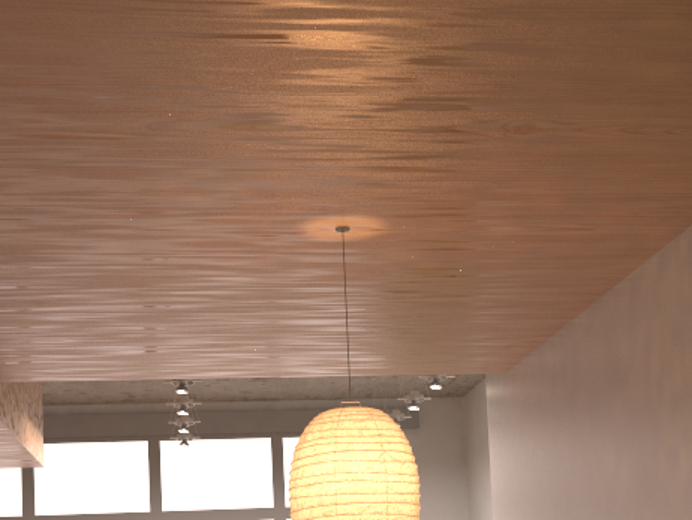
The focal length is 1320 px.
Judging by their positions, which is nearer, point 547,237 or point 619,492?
point 547,237

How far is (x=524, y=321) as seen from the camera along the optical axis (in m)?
5.74

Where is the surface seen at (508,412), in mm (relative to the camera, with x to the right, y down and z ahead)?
(847, 787, 6860)

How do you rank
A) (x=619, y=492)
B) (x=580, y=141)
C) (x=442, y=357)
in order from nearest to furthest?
(x=580, y=141) → (x=619, y=492) → (x=442, y=357)

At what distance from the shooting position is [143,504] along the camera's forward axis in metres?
10.9

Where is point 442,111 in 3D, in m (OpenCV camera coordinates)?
(0.24, -0.36, 3.38)

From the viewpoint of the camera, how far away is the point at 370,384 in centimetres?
1062

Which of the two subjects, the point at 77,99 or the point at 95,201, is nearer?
the point at 77,99

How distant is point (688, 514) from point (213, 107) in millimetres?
2164

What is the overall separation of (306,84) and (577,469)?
116 inches

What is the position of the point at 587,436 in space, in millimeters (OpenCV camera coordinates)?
(1015, 731, 5484)

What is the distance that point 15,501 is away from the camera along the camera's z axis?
1075 cm

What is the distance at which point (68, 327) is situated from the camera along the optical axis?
18.1 ft

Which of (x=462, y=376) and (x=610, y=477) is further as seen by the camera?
(x=462, y=376)

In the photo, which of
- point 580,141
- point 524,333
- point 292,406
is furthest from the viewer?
point 292,406

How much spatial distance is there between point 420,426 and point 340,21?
28.4 ft

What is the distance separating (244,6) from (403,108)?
66cm

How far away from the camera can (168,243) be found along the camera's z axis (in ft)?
14.4

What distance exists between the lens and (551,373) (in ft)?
19.8

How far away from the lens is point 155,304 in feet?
17.1

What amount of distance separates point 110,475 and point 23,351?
16.9 feet

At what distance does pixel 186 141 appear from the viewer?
139 inches

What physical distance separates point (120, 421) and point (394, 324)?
5764 millimetres
